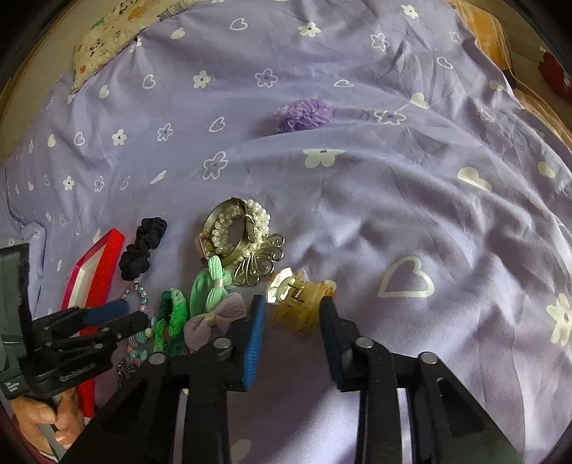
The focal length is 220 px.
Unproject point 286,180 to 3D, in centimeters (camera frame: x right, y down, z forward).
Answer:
(-0.4, -6.2, 20.4)

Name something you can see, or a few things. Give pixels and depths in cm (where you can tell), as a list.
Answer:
- pearl bangle (232, 232)
- pillow (118, 32)
- lilac bedspread (357, 213): 16.2 cm
- purple scrunchie (304, 114): 24.0 cm

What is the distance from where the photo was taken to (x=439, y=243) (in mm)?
126

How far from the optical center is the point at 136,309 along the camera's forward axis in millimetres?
187

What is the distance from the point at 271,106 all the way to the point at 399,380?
1.288 ft

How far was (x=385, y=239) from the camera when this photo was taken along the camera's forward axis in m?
0.145

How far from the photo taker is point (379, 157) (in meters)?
0.171

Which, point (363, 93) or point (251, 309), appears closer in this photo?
point (251, 309)

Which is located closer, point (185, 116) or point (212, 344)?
point (212, 344)

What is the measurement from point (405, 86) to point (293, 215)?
0.359m

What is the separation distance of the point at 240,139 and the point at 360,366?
32.0 centimetres

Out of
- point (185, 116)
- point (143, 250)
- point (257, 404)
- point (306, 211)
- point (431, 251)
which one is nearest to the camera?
point (257, 404)

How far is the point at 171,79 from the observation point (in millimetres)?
329

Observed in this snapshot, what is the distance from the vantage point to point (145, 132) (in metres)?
0.376

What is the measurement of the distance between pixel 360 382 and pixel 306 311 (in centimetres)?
5.5

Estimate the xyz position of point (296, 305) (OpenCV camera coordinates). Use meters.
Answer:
(0.003, 0.034, 0.119)

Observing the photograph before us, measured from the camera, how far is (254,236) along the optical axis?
6.82 inches

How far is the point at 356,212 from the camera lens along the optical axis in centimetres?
16.2
